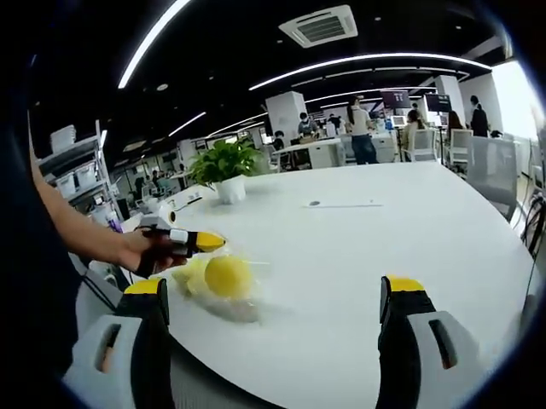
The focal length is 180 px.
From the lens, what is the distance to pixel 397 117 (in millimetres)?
2427

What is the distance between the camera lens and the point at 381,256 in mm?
314

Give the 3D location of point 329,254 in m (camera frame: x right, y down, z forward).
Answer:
(0.124, 0.118, 0.375)

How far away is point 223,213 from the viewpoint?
0.797 m

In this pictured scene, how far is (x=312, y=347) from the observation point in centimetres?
18.6

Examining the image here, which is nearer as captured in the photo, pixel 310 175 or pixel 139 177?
pixel 310 175

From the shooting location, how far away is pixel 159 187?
5110mm

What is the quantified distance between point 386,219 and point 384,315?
1.455 feet

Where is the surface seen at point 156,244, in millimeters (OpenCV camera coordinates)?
(-220, 80, 277)

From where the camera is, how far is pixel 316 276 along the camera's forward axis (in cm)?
32.4

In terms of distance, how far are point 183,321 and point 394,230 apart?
519 millimetres

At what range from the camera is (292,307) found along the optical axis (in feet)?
0.883

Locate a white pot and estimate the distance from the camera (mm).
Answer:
[230, 191], 877 mm

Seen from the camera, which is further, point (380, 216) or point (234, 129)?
point (234, 129)

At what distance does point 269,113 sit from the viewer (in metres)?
5.590

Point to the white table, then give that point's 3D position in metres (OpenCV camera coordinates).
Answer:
[358,281], at (0.154, 0.147, 0.278)

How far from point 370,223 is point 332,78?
228.97 inches

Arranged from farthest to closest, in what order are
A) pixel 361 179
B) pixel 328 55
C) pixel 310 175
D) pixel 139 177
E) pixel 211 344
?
pixel 139 177 → pixel 328 55 → pixel 310 175 → pixel 361 179 → pixel 211 344

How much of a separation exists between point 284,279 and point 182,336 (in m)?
0.238
